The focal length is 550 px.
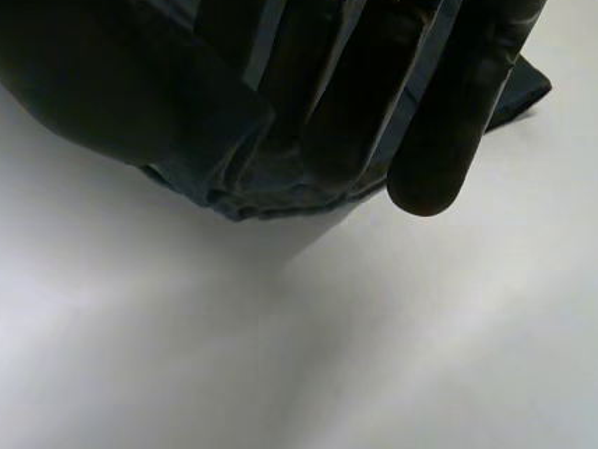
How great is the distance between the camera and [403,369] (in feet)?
0.82

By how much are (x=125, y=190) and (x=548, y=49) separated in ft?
1.39

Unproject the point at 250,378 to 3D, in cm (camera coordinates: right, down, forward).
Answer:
(-2.0, 6.1, 22.2)

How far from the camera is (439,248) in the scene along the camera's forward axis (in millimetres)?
301

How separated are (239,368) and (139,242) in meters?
0.07

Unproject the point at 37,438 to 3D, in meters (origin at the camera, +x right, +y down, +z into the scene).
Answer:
(-0.090, 0.073, 0.184)

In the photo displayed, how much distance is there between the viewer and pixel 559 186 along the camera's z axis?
377mm

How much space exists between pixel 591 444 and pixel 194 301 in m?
0.19

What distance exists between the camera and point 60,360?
0.20m

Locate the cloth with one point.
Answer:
[231,188]

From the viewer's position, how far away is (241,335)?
23.0cm

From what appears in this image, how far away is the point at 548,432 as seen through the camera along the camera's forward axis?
260mm

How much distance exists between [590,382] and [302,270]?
15.6 cm

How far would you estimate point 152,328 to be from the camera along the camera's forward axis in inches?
8.57

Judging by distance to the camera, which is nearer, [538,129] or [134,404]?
[134,404]

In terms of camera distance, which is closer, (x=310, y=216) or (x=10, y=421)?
(x=10, y=421)

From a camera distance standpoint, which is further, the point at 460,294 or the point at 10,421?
the point at 460,294

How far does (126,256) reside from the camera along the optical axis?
22.8 cm
